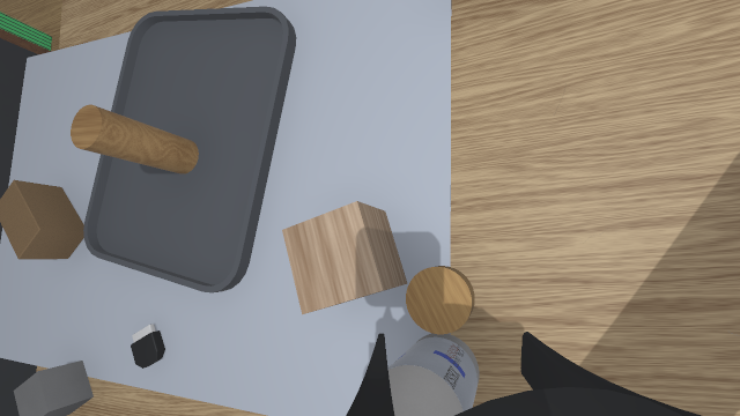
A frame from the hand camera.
closer one (the box at pixel (39,221), pixel (503,43)) ... pixel (503,43)
the bottle at pixel (434,378) observed depth ... 163 millimetres
pixel (643,376) / the plug at pixel (147,347) distance ... 364 millimetres
